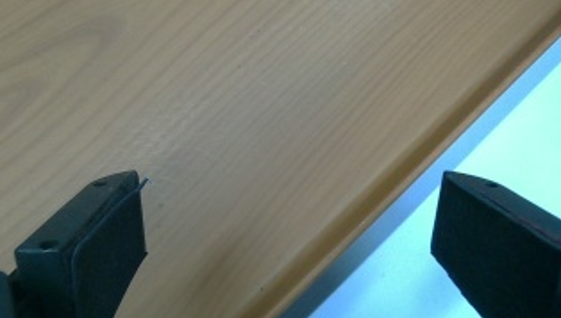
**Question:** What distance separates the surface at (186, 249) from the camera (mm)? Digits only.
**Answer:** 128

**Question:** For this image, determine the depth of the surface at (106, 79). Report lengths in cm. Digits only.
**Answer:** 14

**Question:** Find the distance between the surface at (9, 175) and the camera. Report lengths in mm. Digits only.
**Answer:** 131

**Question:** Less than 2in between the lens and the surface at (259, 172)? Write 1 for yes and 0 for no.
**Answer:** 0

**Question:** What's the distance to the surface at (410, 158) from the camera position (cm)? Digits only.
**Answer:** 14

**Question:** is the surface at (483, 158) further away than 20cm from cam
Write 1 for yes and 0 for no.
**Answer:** 0

